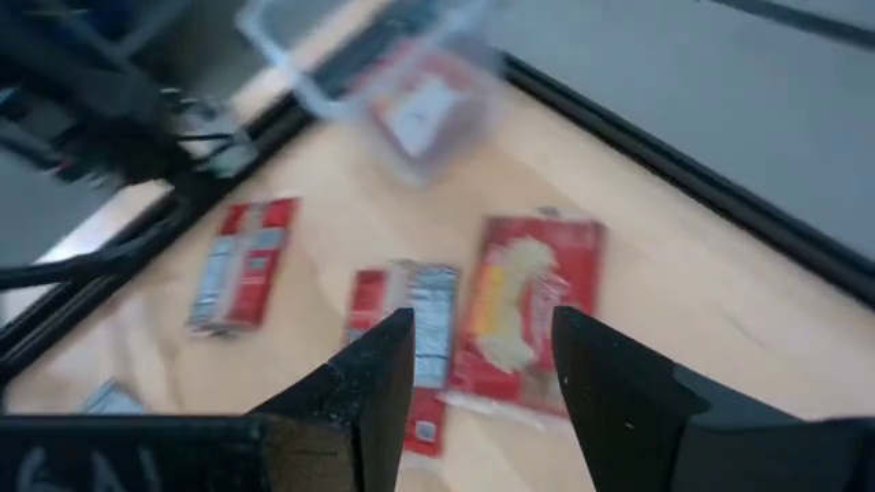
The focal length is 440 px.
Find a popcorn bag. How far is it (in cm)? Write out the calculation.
Location: (536, 274)
Edges: (505, 404), (551, 218)
Apparent size = sqrt((551 - 505)^2 + (404 - 218)^2) = 192 px
True size: about 15.9 cm
Distance from the camera = focal length * true size / apparent size = 440 * 15.9 / 192 = 36.4 cm
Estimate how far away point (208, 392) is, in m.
0.45
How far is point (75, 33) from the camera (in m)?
2.05
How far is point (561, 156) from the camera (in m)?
0.42
